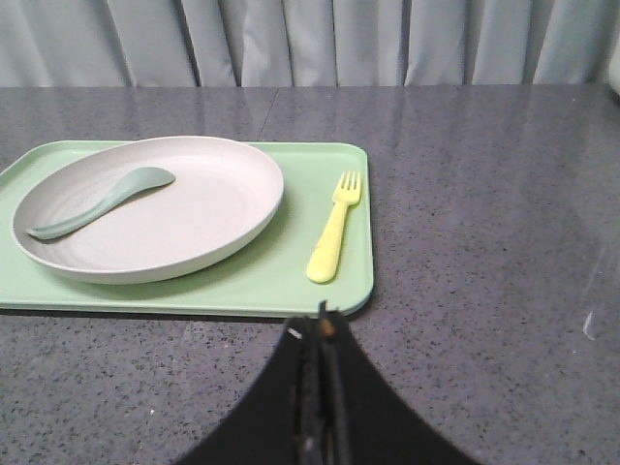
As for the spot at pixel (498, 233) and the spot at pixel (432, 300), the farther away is the spot at pixel (498, 233).
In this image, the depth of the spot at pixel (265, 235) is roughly 403 millimetres.
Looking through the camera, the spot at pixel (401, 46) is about 695 millimetres away.
